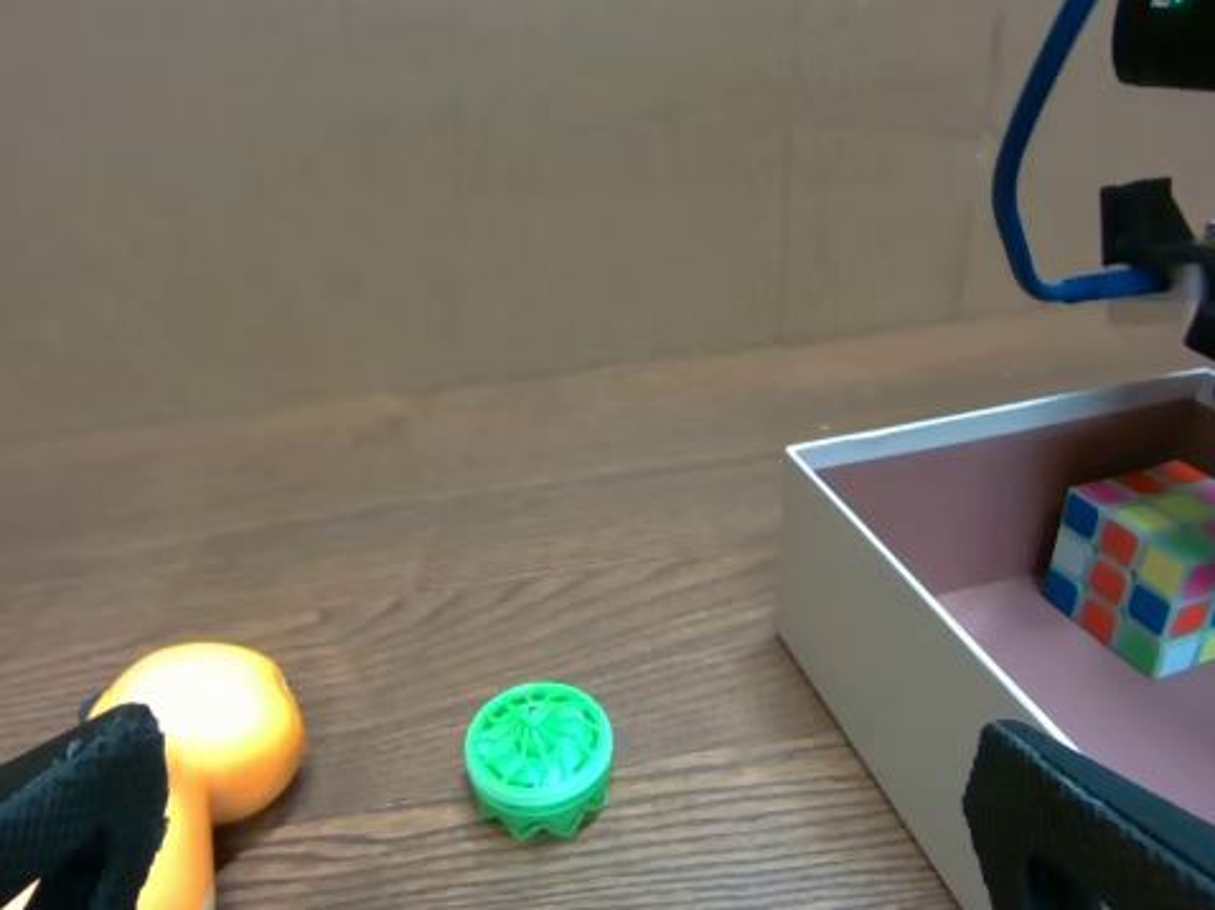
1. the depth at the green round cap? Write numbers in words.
Twenty-eight centimetres
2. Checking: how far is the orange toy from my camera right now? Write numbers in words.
Twenty-seven centimetres
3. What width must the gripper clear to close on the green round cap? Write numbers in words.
Five centimetres
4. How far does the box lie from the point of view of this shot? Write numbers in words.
Twenty-three centimetres
